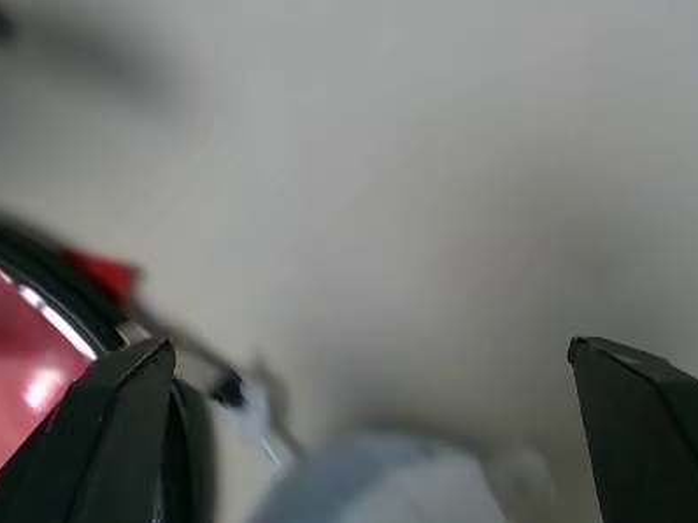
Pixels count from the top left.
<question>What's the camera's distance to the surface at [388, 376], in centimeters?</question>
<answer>approx. 19.8 centimeters</answer>
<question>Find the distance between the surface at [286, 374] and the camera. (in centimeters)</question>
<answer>approx. 19.7 centimeters</answer>
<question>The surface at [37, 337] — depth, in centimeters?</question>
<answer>approx. 18.4 centimeters</answer>
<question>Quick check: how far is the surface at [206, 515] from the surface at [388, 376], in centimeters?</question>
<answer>approx. 6.4 centimeters</answer>
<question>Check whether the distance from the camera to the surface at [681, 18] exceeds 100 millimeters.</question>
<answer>yes</answer>
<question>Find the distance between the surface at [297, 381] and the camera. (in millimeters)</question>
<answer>approx. 197 millimeters</answer>
